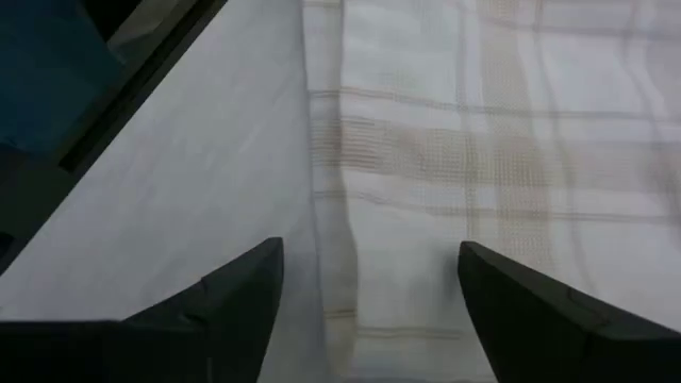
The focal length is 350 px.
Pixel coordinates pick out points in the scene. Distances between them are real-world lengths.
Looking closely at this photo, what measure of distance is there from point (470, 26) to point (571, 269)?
0.101 m

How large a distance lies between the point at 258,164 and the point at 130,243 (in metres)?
0.047

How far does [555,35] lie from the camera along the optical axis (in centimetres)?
14.3

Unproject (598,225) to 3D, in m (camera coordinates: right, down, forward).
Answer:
(0.091, 0.011, 0.120)

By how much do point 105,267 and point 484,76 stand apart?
0.491 ft

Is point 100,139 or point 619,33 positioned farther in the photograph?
point 619,33

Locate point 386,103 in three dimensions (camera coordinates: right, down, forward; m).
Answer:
(0.017, -0.032, 0.124)

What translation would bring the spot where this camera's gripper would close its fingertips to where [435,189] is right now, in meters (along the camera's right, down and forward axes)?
(0.022, -0.020, 0.010)

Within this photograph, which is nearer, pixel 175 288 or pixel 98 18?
pixel 175 288

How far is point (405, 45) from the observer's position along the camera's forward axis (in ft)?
0.439

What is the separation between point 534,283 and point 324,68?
3.93 inches

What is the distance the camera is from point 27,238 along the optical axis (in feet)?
0.351

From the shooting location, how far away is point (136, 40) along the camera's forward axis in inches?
5.12

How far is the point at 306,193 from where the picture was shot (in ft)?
0.385

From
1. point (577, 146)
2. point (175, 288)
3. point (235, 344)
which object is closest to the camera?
point (235, 344)

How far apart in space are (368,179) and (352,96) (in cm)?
3.1

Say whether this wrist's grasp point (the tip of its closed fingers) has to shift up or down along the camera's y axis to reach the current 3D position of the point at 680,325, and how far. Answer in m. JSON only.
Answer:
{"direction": "down", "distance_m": 0.025}

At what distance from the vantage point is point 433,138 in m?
0.123

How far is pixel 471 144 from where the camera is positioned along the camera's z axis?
124 millimetres

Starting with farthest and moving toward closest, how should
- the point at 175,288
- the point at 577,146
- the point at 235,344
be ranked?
the point at 577,146, the point at 175,288, the point at 235,344

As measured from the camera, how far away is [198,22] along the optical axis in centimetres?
13.4

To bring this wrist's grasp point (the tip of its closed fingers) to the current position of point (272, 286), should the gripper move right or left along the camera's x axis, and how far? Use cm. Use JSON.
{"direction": "left", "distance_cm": 2.8}

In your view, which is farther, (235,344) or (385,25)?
(385,25)

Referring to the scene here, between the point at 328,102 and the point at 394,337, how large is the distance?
0.270 ft

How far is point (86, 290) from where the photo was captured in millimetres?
104

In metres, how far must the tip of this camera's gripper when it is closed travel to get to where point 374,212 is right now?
0.013

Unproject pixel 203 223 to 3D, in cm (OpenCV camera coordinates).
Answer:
(-4.4, 1.0, 11.2)
